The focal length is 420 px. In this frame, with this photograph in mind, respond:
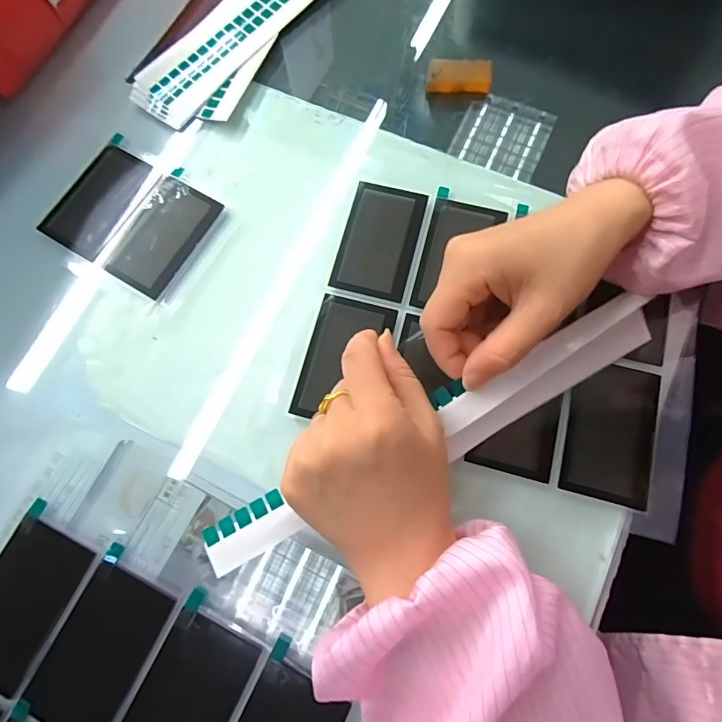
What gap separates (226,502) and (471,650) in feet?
0.529

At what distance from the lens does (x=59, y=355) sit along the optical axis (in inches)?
11.55

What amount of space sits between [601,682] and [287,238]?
12.33 inches

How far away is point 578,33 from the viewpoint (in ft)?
1.390

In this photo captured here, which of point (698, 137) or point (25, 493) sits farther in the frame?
point (25, 493)

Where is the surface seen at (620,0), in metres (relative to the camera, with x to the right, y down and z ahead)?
(0.239, -0.332, 0.390)

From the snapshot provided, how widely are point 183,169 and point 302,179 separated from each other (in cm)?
8.9

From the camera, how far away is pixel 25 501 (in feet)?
0.880

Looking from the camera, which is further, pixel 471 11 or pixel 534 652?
pixel 471 11

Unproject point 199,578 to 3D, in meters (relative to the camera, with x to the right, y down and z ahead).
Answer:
(-0.097, 0.130, 0.253)

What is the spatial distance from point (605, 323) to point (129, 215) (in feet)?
1.097

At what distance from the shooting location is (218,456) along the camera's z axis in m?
0.273

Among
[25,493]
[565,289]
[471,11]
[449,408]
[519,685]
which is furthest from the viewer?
[471,11]

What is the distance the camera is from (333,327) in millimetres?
287

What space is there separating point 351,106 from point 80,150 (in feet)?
0.701

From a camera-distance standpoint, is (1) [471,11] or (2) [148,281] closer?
(2) [148,281]

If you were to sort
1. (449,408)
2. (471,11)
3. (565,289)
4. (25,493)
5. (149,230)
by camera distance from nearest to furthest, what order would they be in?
(565,289)
(449,408)
(25,493)
(149,230)
(471,11)

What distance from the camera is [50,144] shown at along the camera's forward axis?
331 mm

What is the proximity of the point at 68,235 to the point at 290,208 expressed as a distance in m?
0.163

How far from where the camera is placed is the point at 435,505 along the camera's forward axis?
0.633 feet

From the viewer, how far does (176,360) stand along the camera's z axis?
0.947ft

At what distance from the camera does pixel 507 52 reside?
461 mm

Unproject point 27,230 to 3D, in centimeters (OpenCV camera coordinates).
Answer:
(-24.7, -9.7, 31.2)
